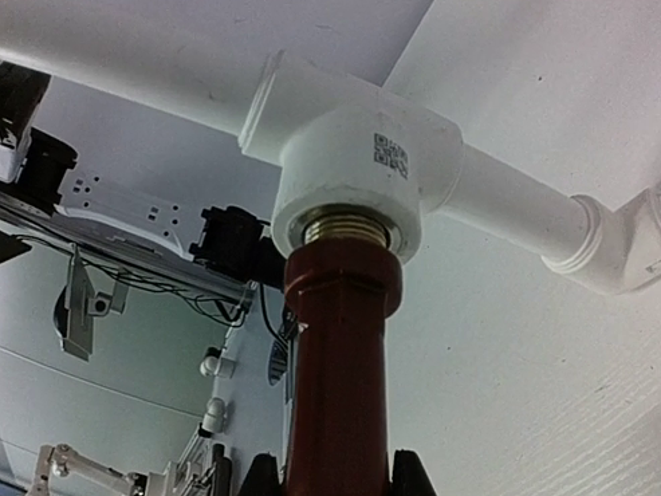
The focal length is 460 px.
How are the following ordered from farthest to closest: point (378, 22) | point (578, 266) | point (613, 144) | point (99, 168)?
point (99, 168) > point (378, 22) > point (613, 144) > point (578, 266)

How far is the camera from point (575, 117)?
24.9 cm

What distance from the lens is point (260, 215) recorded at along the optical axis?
2.677ft

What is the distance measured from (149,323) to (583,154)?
1578 millimetres

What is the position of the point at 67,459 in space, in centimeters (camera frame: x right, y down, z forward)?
(-66.3, 53.5, 95.6)

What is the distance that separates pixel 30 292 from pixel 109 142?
1053 mm

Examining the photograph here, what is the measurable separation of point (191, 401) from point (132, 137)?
56.15 inches

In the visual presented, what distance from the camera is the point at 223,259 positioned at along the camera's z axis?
0.570 meters

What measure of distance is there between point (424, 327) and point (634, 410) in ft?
0.624

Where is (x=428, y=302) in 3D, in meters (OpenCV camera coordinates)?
(0.074, 0.041, 0.343)

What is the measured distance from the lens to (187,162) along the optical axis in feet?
2.444

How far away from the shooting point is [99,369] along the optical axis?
1.704 m

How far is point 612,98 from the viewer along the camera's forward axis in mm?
221

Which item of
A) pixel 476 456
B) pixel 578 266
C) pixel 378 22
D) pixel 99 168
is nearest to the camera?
pixel 578 266

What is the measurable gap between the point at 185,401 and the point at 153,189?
1.342 m

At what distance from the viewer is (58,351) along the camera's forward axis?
162.6 cm

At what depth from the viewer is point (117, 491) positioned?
972 millimetres

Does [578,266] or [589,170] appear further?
[589,170]

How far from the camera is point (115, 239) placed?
0.830 metres

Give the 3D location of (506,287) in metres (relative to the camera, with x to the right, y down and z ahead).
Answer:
(0.106, 0.024, 0.265)

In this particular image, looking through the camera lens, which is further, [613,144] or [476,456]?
[476,456]

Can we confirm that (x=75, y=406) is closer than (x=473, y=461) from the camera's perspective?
No

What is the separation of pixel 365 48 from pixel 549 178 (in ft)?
1.470
